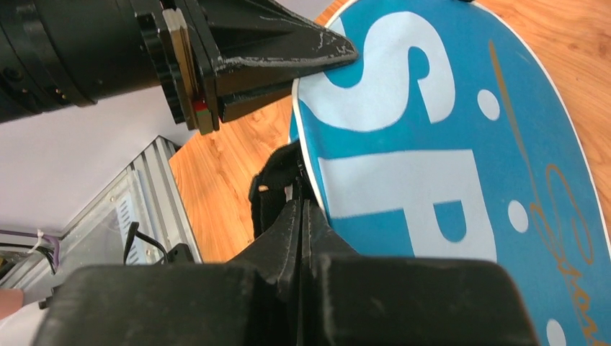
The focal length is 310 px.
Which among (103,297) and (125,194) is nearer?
(103,297)

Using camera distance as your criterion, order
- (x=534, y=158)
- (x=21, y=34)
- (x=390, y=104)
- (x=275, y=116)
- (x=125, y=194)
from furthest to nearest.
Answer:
(x=125, y=194)
(x=275, y=116)
(x=534, y=158)
(x=390, y=104)
(x=21, y=34)

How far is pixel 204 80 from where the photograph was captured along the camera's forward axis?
0.422ft

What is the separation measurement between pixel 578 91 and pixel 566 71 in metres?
0.02

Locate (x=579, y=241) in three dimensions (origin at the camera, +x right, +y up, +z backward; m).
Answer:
(0.184, -0.047, -0.203)

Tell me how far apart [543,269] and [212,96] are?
21.1 centimetres

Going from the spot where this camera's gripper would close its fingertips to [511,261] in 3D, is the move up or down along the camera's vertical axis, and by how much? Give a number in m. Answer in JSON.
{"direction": "down", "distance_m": 0.032}

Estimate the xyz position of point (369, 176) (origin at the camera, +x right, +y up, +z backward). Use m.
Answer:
(0.032, -0.002, -0.145)

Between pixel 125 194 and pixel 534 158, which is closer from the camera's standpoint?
pixel 534 158

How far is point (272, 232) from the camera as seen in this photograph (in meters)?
0.10

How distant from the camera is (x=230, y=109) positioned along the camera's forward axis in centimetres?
15.9

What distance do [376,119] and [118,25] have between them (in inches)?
4.81

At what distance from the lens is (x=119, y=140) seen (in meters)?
0.50

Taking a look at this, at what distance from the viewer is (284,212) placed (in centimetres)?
12.7

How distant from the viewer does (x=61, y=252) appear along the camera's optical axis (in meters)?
0.56

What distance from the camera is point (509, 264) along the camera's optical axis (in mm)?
170

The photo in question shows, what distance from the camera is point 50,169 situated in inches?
18.94

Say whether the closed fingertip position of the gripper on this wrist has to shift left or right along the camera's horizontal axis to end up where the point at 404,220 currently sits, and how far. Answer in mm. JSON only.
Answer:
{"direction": "right", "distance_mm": 54}

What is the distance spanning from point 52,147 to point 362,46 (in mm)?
499

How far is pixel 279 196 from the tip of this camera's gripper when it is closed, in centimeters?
0.8

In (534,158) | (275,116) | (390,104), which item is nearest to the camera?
(390,104)

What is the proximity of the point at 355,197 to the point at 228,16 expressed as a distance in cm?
10.5

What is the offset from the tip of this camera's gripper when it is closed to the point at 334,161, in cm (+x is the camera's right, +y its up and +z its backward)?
(2.1, 2.3, 0.7)

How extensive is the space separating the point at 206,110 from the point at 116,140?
0.43 m

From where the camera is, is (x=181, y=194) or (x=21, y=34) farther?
(x=181, y=194)

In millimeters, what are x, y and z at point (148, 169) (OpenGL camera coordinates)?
(-259, 4, -519)

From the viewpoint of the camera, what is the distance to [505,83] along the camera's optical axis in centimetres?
21.1
